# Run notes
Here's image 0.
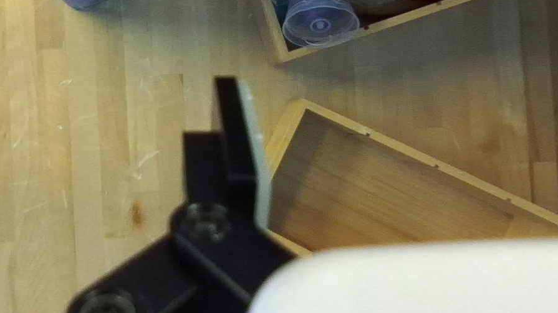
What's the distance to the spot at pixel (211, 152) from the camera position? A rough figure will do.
13 cm
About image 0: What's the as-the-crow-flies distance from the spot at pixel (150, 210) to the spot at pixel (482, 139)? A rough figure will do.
33 cm
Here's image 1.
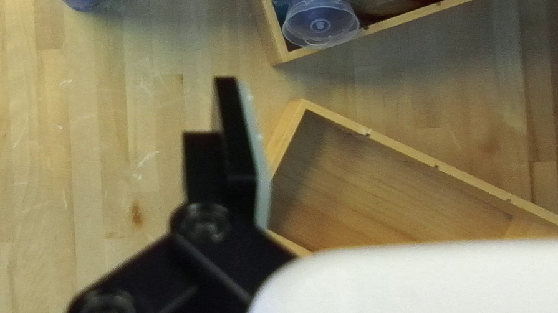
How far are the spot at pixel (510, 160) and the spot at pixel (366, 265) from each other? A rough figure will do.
65 cm
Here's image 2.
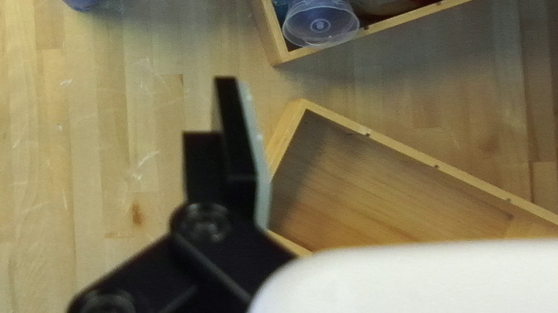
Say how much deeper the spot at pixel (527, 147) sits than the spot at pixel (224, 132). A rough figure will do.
58 cm
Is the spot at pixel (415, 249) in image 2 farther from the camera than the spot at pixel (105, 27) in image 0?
nope
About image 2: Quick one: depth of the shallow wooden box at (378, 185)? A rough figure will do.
67 cm
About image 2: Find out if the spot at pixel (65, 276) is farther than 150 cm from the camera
nope
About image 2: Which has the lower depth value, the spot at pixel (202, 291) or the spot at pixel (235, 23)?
the spot at pixel (202, 291)
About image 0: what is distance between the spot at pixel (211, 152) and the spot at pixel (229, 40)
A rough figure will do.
52 cm
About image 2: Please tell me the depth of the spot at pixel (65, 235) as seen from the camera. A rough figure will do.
62 cm
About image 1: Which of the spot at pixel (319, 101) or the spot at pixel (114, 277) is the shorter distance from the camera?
the spot at pixel (114, 277)
